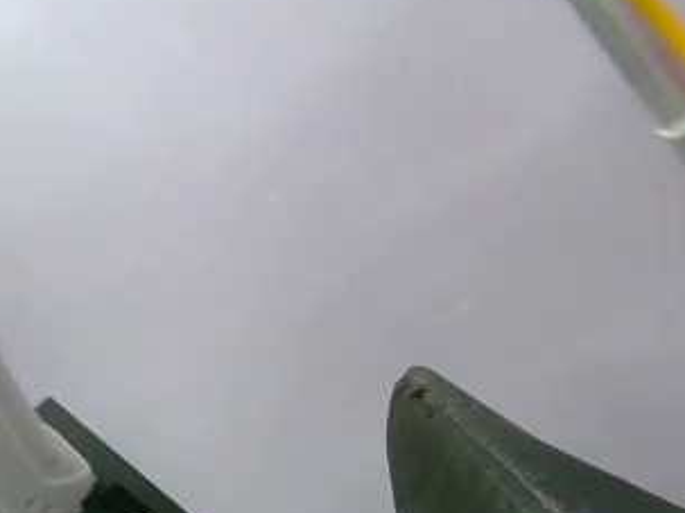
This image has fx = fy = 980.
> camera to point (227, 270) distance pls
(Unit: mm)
The depth is 616 millimeters.
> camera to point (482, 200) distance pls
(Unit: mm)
The depth is 581 millimeters.
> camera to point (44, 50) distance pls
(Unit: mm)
The depth is 579 millimeters.
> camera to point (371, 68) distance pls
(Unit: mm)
The depth is 561 millimeters.
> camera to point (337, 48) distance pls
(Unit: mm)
The depth is 559 millimeters.
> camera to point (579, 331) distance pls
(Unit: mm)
The depth is 609 millimeters.
